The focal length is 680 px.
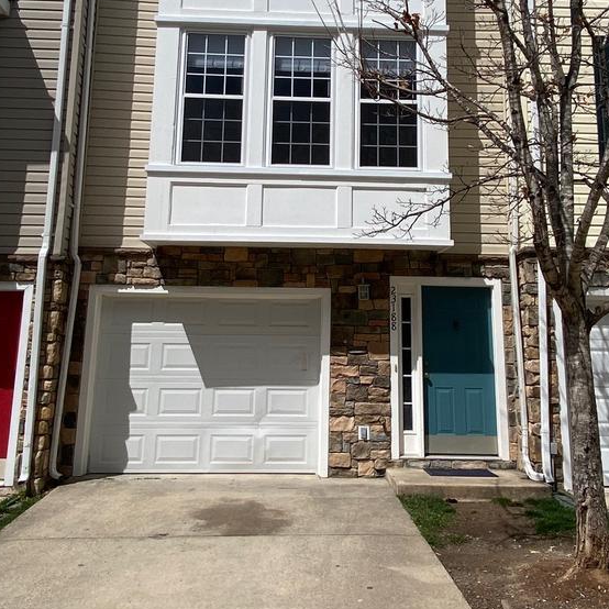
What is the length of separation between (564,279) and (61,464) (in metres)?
6.40

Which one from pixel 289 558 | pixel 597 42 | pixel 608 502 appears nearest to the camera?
pixel 597 42

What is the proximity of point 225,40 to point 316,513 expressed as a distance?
576cm

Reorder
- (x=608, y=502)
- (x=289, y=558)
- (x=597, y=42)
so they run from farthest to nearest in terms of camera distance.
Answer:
(x=608, y=502) > (x=289, y=558) > (x=597, y=42)

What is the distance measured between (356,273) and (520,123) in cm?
391

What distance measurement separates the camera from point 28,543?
6430mm

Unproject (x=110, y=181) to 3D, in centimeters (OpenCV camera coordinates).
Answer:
(-252, -163, 880)

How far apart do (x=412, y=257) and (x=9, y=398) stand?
17.2 feet

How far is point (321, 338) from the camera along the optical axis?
876 cm

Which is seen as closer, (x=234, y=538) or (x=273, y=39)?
(x=234, y=538)

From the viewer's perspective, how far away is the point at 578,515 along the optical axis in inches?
209

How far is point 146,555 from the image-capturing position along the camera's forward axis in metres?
6.04

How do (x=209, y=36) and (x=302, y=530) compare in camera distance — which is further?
(x=209, y=36)

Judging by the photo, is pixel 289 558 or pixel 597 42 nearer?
pixel 597 42

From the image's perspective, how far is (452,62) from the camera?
870cm

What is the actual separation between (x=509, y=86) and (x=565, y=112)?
0.54m

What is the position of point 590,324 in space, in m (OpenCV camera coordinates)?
(2.21, 0.14, 5.22)

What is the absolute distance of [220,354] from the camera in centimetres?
883

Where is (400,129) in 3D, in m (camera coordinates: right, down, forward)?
(1.23, -2.26, 8.45)

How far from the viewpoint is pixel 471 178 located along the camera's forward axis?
8.74 meters

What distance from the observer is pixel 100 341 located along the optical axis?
8821 mm

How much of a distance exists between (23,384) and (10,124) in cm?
323

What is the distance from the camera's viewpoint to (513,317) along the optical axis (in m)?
8.63
